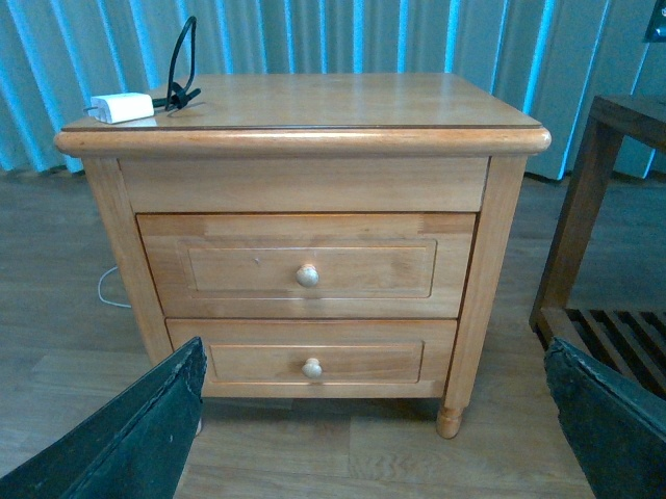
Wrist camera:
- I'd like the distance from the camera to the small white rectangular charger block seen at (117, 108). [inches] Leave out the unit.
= 15.6
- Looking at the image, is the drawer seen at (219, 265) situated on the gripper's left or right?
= left
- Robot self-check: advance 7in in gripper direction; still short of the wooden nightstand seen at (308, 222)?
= Yes
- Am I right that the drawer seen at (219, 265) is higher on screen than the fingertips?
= Yes
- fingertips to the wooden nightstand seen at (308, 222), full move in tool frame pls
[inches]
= left by 1.4, down by 4.9, forward by 12.9
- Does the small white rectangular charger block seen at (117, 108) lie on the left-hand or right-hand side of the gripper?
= left
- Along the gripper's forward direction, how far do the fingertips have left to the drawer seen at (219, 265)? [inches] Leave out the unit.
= 13.1
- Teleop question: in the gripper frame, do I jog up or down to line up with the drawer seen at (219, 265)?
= down
